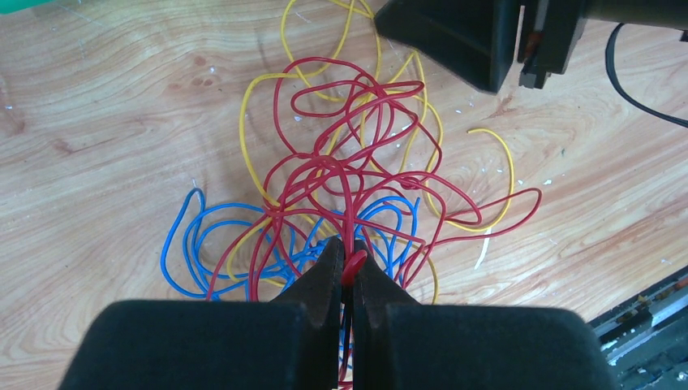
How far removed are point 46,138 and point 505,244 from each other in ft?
0.941

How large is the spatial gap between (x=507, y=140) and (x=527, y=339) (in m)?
0.242

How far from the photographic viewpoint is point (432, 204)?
237 millimetres

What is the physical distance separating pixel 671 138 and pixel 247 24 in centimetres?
35.3

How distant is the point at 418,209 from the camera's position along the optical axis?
23.5 centimetres

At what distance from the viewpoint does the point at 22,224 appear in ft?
0.555

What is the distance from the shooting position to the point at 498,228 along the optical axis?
25.7 centimetres

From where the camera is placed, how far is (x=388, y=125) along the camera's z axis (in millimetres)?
218

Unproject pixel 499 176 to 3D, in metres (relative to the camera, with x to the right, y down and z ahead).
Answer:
(0.107, -0.016, 0.250)

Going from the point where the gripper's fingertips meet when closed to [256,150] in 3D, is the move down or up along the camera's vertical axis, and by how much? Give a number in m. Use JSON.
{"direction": "up", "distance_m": 0.045}

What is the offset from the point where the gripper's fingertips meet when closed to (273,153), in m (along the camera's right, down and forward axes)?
(-0.043, -0.044, 0.051)

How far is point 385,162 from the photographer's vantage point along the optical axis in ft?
0.728

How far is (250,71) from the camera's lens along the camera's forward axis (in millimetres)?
190

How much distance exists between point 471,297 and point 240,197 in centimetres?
18.1

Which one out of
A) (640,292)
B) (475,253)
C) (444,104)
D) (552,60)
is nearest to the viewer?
(552,60)

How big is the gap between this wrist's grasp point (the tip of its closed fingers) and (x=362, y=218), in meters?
0.067

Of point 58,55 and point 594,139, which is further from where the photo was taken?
point 594,139

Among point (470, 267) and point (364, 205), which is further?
point (470, 267)

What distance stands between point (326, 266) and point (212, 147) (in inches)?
4.68

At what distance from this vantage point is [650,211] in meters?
0.305

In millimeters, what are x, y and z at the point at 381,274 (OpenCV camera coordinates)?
(9, 22, 101)

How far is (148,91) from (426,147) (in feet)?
0.534

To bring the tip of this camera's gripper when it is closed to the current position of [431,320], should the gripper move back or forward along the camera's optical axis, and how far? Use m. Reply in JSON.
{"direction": "back", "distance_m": 0.116}

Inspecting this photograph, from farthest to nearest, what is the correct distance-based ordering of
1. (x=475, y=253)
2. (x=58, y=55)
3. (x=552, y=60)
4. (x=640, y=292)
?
(x=640, y=292) > (x=475, y=253) > (x=58, y=55) > (x=552, y=60)

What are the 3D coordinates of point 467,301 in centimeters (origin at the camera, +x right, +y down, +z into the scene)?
(8.7, 7.6, 25.9)

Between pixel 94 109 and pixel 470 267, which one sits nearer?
pixel 94 109

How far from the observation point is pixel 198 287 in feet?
0.652
